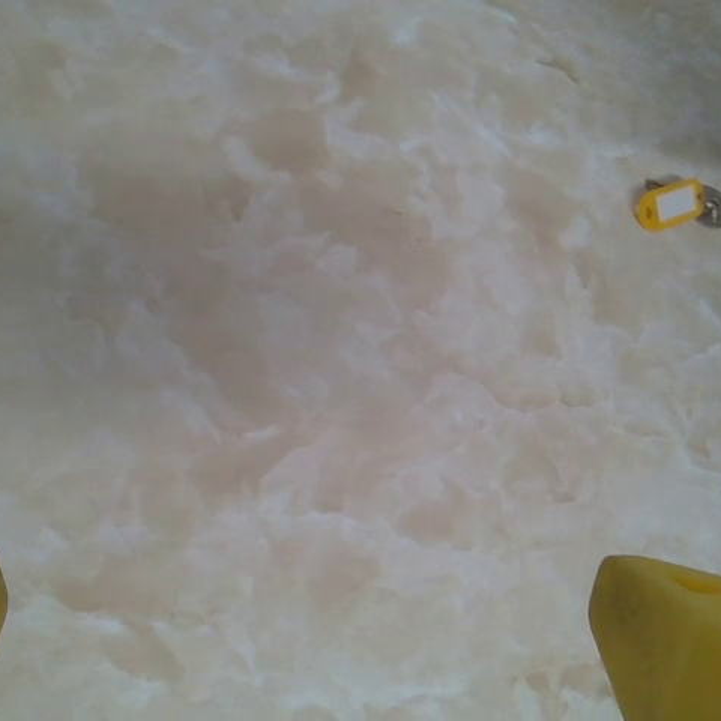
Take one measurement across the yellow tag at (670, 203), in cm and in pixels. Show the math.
Real span ~ 2.2 cm
Opposite edges: (665, 187), (677, 224)
Span in pixels = sqrt((677 - 665)**2 + (224 - 187)**2) = 39 px
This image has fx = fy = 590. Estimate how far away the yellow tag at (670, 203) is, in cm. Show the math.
Depth = focal length * real span / span in pixels = 590 * 2.2 / 39 = 33.3 cm
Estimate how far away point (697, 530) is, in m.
0.275
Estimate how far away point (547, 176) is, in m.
0.308
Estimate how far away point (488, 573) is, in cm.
24.1
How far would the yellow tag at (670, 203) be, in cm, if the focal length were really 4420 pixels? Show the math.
Depth = focal length * real span / span in pixels = 4420 * 2.2 / 39 = 249.3 cm
